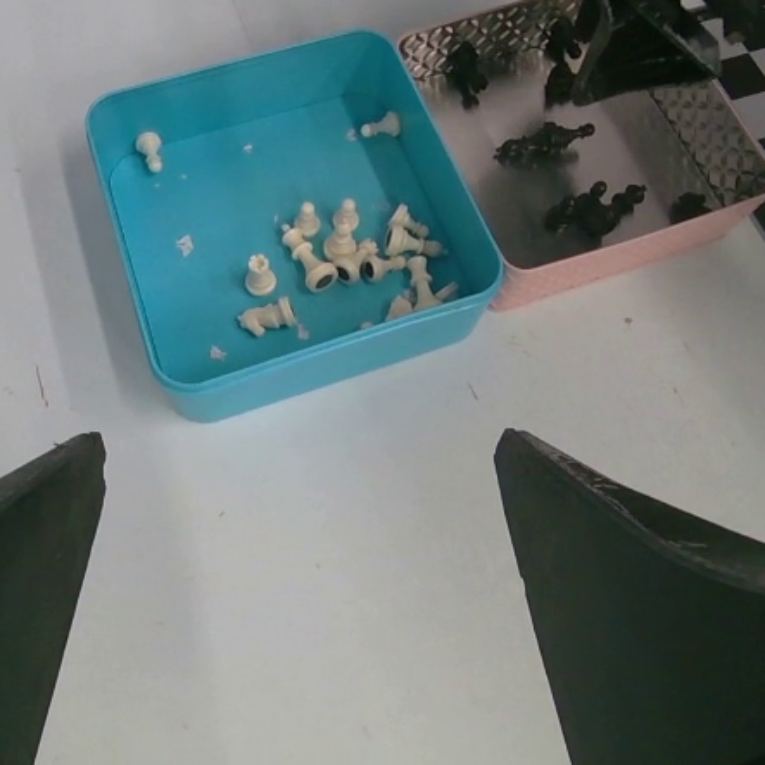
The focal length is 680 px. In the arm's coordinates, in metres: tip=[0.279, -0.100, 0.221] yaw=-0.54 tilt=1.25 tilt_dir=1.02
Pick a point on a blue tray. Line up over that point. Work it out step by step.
Blue tray: pixel (259, 142)
Spot straight below the gripper: (305, 540)
Gap right in the picture ≈ -0.027 m
Gap up in the picture ≈ 0.244 m
Picture right, in the arm's axes = (cos(yaw), sin(yaw)) = (cos(-0.54), sin(-0.54)) = (0.858, -0.514)
Picture up, in the arm's axes = (-sin(yaw), cos(yaw)) = (0.514, 0.858)
Move = gap right × picture right + gap up × picture up = -0.027 × (0.858, -0.514) + 0.244 × (0.514, 0.858) = (0.102, 0.223) m
Goal = tip + move = (0.279, -0.100) + (0.102, 0.223) = (0.381, 0.123) m
Distance to move = √(0.102² + 0.223²) = 0.245 m
Lined up already (within 0.02 m)? 0.245 ≥ 0.02, so no
